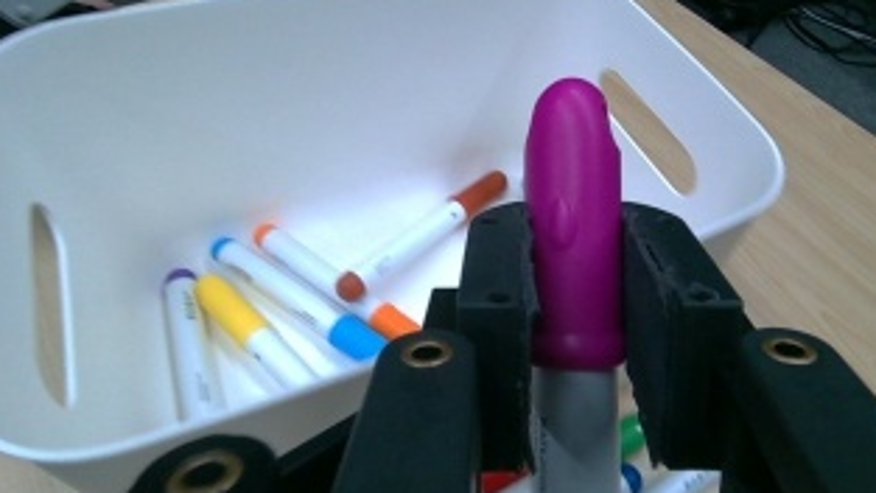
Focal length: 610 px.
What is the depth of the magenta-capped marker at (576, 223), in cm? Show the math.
Actual size ≈ 1.4 cm
Edges: (533, 224), (620, 223)
Size in the image = √((620 − 533)² + (224 − 223)²) = 87 px
Depth = focal length × actual size / size in the image = 610 × 1.4 / 87 = 9.8 cm
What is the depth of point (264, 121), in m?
0.29
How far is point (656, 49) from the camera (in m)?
0.27
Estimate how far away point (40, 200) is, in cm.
22.2
